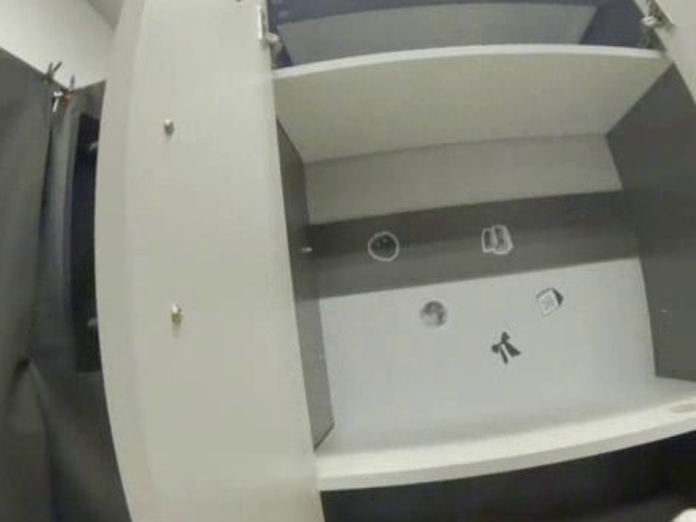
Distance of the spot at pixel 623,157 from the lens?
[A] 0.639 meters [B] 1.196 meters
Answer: A
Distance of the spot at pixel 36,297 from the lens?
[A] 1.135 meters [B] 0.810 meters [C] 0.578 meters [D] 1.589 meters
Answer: B
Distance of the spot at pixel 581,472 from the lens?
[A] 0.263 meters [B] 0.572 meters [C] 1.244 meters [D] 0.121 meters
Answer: B
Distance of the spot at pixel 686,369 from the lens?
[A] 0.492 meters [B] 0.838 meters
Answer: A
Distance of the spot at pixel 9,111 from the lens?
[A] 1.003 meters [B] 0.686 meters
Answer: A
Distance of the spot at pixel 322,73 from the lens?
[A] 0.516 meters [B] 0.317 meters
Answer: A
